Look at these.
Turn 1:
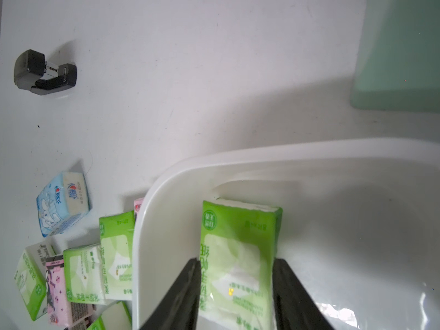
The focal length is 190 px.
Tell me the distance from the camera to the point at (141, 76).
Close to 0.199 m.
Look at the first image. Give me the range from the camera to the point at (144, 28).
Its depth is about 0.199 m.
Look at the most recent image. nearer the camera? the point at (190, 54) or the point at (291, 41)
Pretty sure it's the point at (291, 41).
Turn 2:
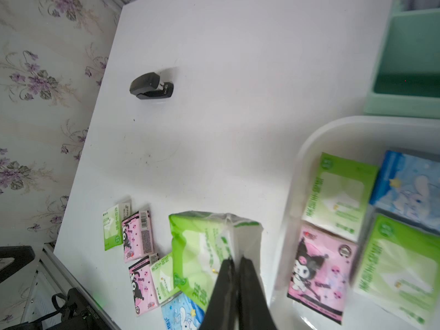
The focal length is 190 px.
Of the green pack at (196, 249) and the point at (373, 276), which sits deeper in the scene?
The farther one is the point at (373, 276).
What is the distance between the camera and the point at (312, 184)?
It's about 0.194 m away.
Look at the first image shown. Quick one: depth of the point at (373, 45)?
The point at (373, 45) sits about 0.103 m away.
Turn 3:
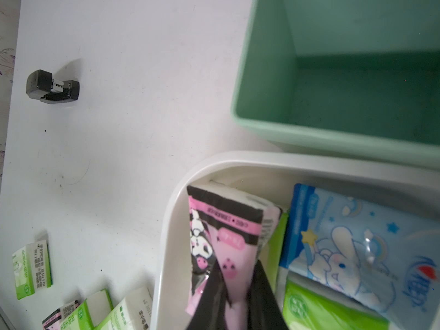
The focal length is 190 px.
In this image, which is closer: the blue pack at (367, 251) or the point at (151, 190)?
The blue pack at (367, 251) is closer.
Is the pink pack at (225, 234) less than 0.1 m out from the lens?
yes
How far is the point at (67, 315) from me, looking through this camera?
It's about 0.259 m away.
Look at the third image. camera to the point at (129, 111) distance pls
0.239 m, roughly.
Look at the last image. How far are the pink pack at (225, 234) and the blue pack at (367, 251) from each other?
I get 0.069 m.
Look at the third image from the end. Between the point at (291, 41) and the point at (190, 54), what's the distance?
My estimate is 0.089 m.
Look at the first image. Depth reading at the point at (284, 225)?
Close to 0.126 m.
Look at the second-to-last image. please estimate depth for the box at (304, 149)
0.175 m from the camera.
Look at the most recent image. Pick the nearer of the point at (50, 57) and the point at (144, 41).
The point at (144, 41) is closer.
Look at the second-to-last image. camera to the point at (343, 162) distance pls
Its depth is about 0.181 m.
